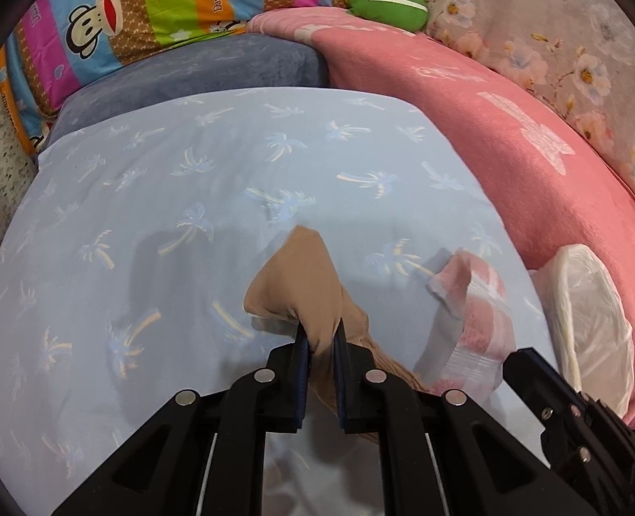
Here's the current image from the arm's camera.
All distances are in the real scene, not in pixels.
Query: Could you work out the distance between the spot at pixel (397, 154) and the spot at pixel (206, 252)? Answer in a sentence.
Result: The spot at pixel (397, 154) and the spot at pixel (206, 252) are 21.5 centimeters apart.
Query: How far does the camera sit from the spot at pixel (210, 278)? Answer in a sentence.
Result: In camera coordinates, the spot at pixel (210, 278) has a depth of 16.3 centimeters.
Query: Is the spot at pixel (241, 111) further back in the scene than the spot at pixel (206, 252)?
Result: Yep.
